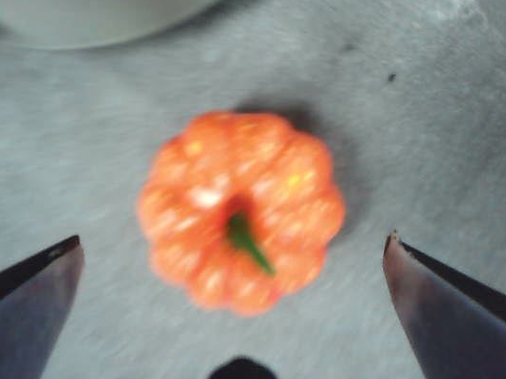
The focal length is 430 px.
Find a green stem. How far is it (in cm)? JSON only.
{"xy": [239, 233], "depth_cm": 16.5}
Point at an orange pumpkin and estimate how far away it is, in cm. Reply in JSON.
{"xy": [241, 206], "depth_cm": 16.5}
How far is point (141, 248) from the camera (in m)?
0.218
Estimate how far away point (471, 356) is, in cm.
9.3
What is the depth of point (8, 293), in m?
0.092
